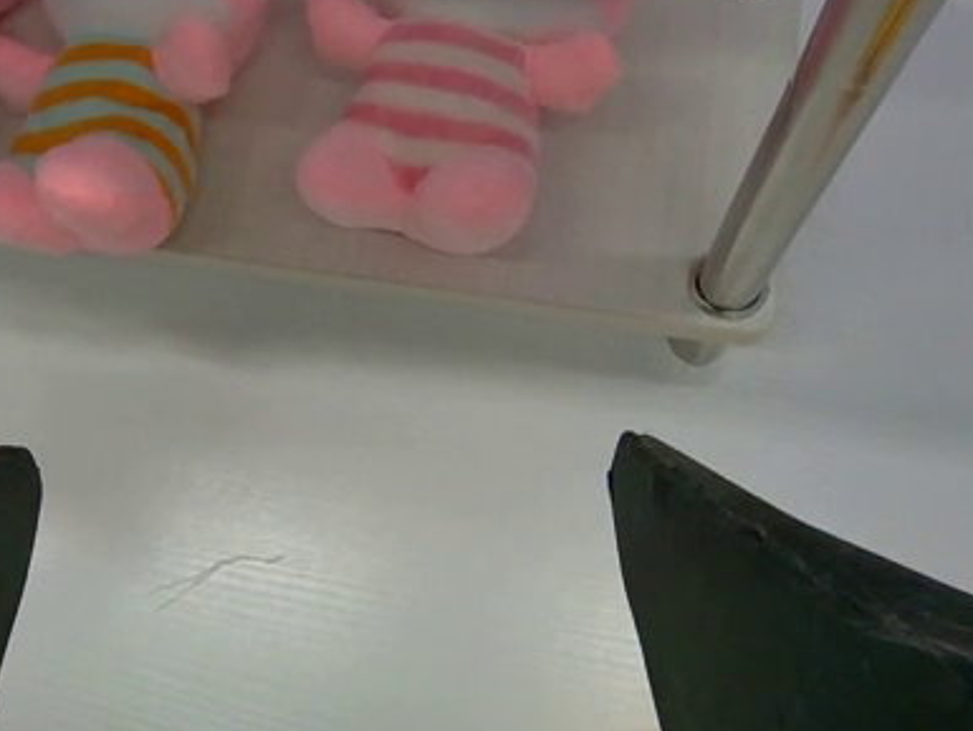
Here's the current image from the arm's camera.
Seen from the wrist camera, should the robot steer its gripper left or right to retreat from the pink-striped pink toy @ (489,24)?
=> Left.
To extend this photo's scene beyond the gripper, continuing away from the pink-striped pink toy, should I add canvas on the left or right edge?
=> Left.
